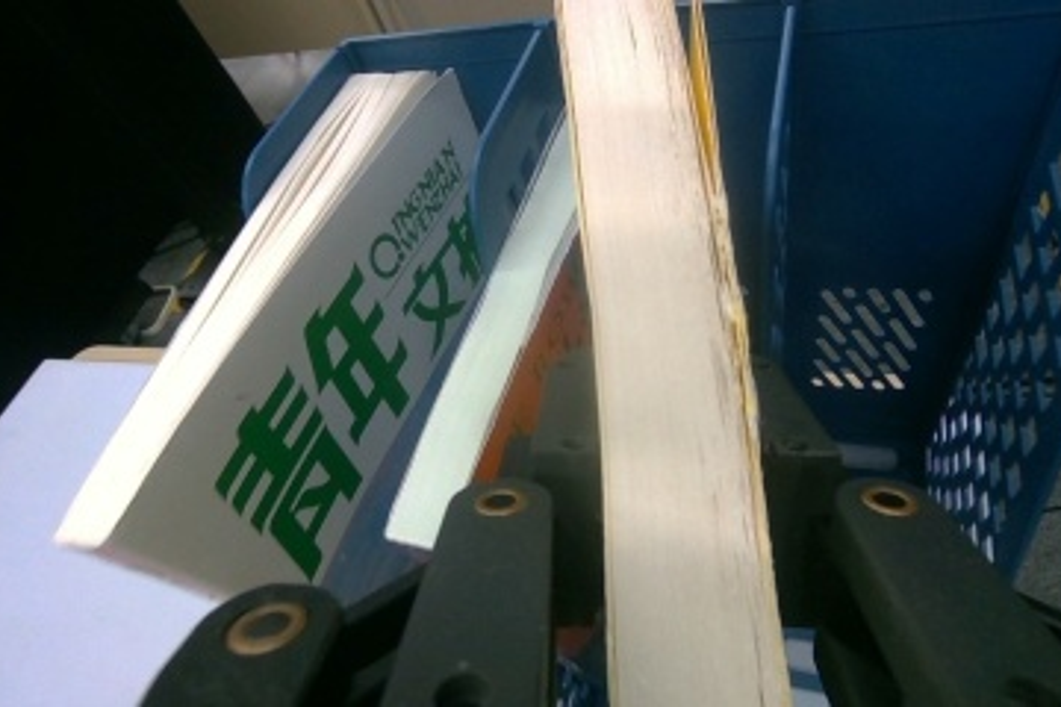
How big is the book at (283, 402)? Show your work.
Physical span ≈ 18.8 cm
Edges: (174, 578), (466, 107)
Span in the image = √((466 − 174)² + (578 − 107)²) = 554 px
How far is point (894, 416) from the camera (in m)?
0.370
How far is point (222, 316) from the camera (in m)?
0.181
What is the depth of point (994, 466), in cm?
23.9
